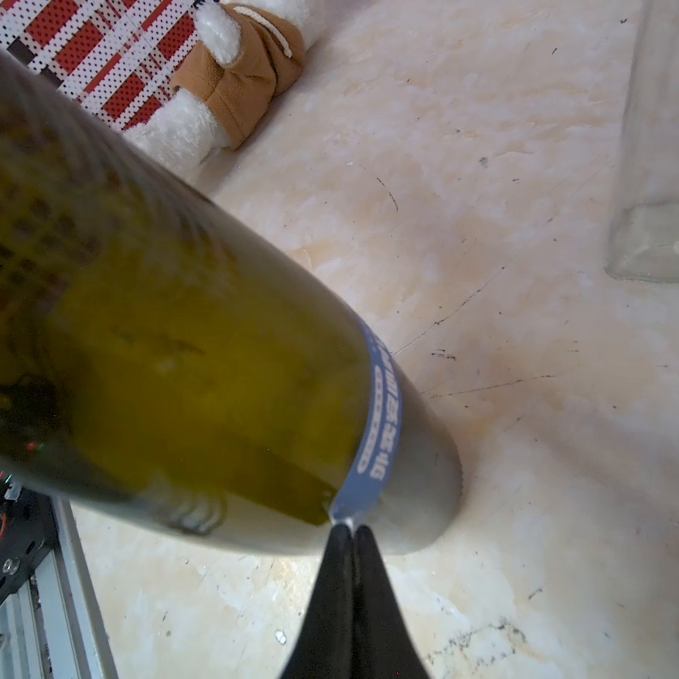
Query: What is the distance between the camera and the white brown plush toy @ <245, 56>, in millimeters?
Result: Approx. 391 millimeters.
